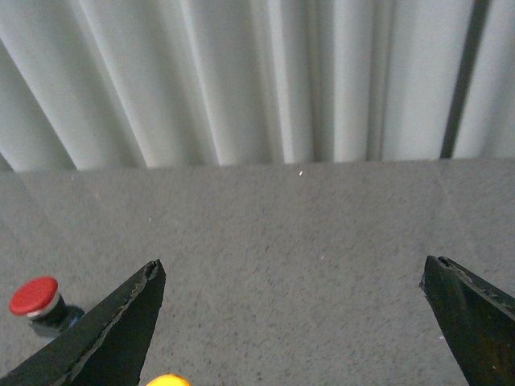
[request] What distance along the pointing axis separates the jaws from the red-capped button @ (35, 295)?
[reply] 11.9 cm.
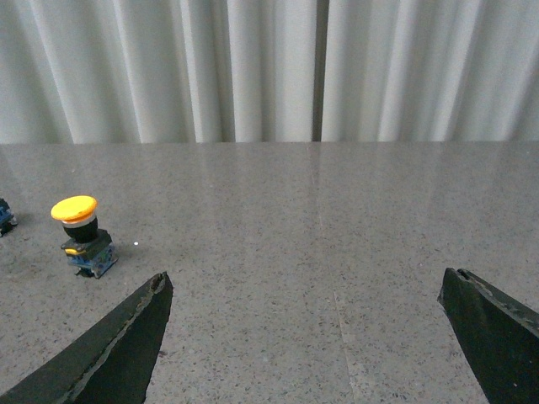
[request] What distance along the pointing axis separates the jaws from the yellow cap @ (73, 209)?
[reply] 18.7 cm.
